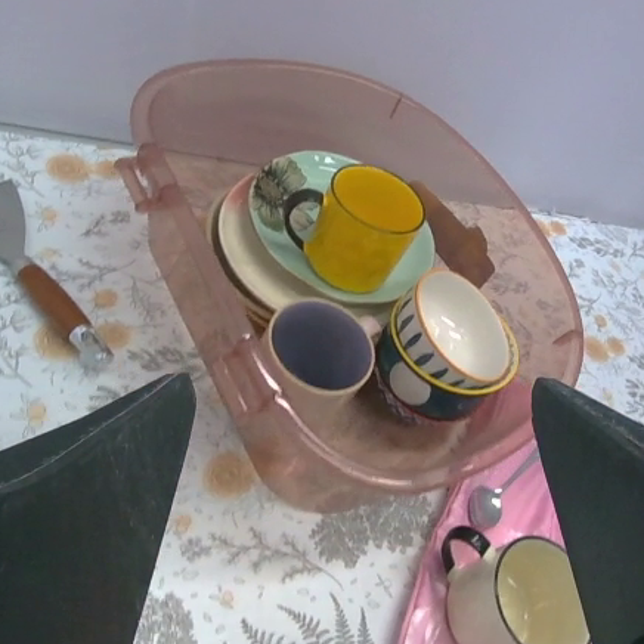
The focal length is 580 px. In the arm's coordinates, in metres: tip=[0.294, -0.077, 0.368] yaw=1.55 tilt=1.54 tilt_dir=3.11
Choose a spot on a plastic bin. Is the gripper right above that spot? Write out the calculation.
Plastic bin: at (355, 470)
Going straight down, the gripper lands at: (169, 625)
Offset right in the image ≈ 0.074 m
Offset up in the image ≈ 0.064 m
Image right, in the arm's axes = (cos(yaw), sin(yaw)) = (cos(1.55), sin(1.55)) = (0.021, 1.000)
Image up, in the arm's axes = (-sin(yaw), cos(yaw)) = (-1.000, 0.021)
Move = offset right * image right + offset up * image up = 0.074 * (0.021, 1.000) + 0.064 * (-1.000, 0.021) = (-0.062, 0.075) m
Goal = tip + move = (0.294, -0.077) + (-0.062, 0.075) = (0.232, -0.002) m
Length of the move = sqrt((-0.062)^2 + 0.075^2) = 0.097 m
Lined up (within 0.02 m)? 0.097 >= 0.02, so no
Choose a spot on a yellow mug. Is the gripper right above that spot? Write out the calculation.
Yellow mug: at (361, 228)
Going straight down, the gripper lands at: (169, 625)
Offset right in the image ≈ 0.074 m
Offset up in the image ≈ 0.274 m
Image right, in the arm's axes = (cos(yaw), sin(yaw)) = (cos(1.55), sin(1.55)) = (0.021, 1.000)
Image up, in the arm's axes = (-sin(yaw), cos(yaw)) = (-1.000, 0.021)
Move = offset right * image right + offset up * image up = 0.074 * (0.021, 1.000) + 0.274 * (-1.000, 0.021) = (-0.272, 0.080) m
Goal = tip + move = (0.294, -0.077) + (-0.272, 0.080) = (0.022, 0.003) m
Length of the move = sqrt((-0.272)^2 + 0.080^2) = 0.284 m
Lined up (within 0.02 m)? 0.284 >= 0.02, so no
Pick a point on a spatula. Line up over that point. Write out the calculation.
Spatula: at (50, 302)
Going straight down, the gripper lands at: (169, 625)
Offset right in the image ≈ -0.147 m
Offset up in the image ≈ 0.225 m
Image right, in the arm's axes = (cos(yaw), sin(yaw)) = (cos(1.55), sin(1.55)) = (0.021, 1.000)
Image up, in the arm's axes = (-sin(yaw), cos(yaw)) = (-1.000, 0.021)
Move = offset right * image right + offset up * image up = -0.147 * (0.021, 1.000) + 0.225 * (-1.000, 0.021) = (-0.228, -0.142) m
Goal = tip + move = (0.294, -0.077) + (-0.228, -0.142) = (0.066, -0.219) m
Length of the move = sqrt((-0.228)^2 + (-0.142)^2) = 0.269 m
Lined up to begin with (within 0.02 m)? 0.269 >= 0.02, so no
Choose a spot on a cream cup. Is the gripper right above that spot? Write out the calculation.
Cream cup: at (533, 606)
Going straight down, the gripper lands at: (169, 625)
Offset right in the image ≈ 0.273 m
Offset up in the image ≈ 0.025 m
Image right, in the arm's axes = (cos(yaw), sin(yaw)) = (cos(1.55), sin(1.55)) = (0.021, 1.000)
Image up, in the arm's axes = (-sin(yaw), cos(yaw)) = (-1.000, 0.021)
Move = offset right * image right + offset up * image up = 0.273 * (0.021, 1.000) + 0.025 * (-1.000, 0.021) = (-0.019, 0.274) m
Goal = tip + move = (0.294, -0.077) + (-0.019, 0.274) = (0.275, 0.197) m
Length of the move = sqrt((-0.019)^2 + 0.274^2) = 0.275 m
Lined up (within 0.02 m)? 0.275 >= 0.02, so no
